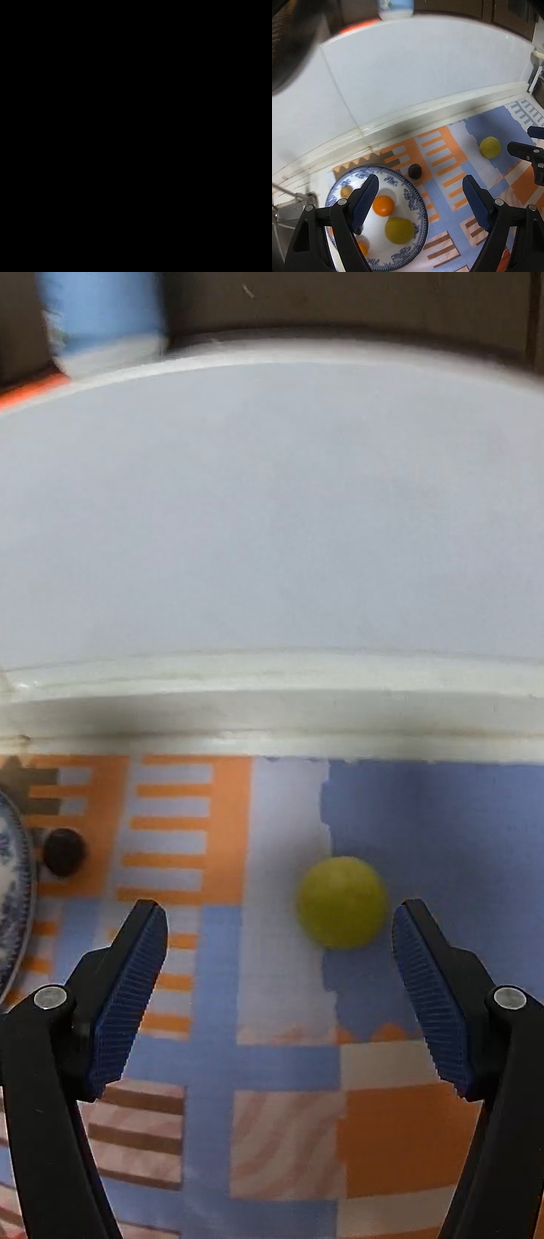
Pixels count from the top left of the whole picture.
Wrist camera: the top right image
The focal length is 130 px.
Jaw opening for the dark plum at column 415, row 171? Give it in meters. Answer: roughly 0.027 meters
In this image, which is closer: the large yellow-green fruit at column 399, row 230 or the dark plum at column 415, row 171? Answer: It's the large yellow-green fruit.
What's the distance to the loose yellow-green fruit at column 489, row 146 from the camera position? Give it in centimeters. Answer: 23.8 centimeters from the camera.
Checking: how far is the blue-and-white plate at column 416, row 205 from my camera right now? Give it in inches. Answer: Close to 8.1 inches.
